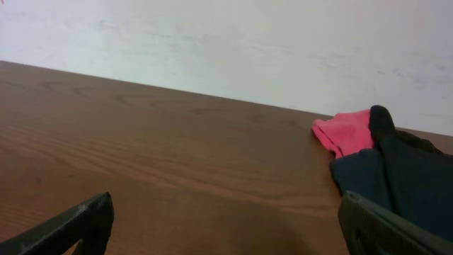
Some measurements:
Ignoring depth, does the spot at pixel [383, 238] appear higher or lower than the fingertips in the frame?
lower

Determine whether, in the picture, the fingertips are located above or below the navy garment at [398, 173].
below

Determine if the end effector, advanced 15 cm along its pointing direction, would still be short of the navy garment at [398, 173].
yes

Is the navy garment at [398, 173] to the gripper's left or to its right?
right

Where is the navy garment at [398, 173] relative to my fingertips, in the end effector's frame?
right 24.9 cm, then down 12.5 cm, then forward 19.9 cm

